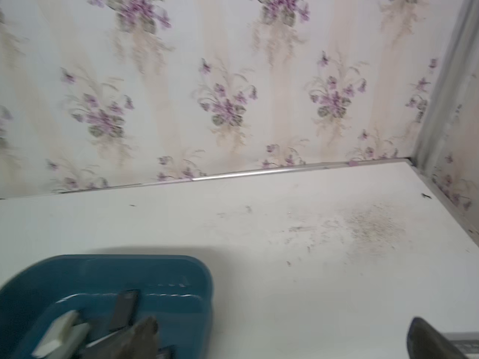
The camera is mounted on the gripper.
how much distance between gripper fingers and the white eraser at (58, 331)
Around 0.325 m.
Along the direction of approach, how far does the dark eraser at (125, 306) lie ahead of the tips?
Around 0.159 m.
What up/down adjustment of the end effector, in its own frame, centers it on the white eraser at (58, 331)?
0.171 m down.
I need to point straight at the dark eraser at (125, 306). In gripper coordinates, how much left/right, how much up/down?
0.196 m left, 0.179 m down.
